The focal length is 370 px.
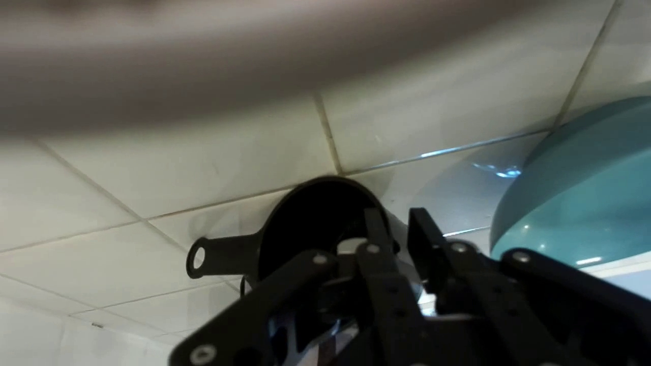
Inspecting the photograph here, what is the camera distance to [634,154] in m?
0.132

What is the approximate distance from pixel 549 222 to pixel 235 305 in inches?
7.78

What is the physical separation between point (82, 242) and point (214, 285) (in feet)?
0.360

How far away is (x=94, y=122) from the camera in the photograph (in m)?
0.145

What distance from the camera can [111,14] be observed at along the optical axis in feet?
0.358

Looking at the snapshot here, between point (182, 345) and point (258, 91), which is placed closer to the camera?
point (182, 345)

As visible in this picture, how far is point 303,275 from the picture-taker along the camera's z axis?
0.111m

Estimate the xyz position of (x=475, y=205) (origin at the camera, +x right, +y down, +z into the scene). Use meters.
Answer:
(0.096, 0.013, 0.245)

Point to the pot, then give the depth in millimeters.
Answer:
(309, 219), 198 millimeters

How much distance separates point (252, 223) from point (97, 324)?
232 mm

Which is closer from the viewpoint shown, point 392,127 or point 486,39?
point 486,39

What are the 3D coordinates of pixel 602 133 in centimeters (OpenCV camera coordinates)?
(10.9, -2.1, 14.9)

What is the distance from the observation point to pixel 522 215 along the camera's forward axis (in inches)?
6.39

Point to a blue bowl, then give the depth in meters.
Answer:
(585, 204), 0.221 meters

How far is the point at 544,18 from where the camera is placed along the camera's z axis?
0.430ft

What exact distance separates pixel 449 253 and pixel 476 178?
0.351ft

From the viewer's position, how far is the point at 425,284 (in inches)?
5.62

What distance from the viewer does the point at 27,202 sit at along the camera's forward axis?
18.2 centimetres
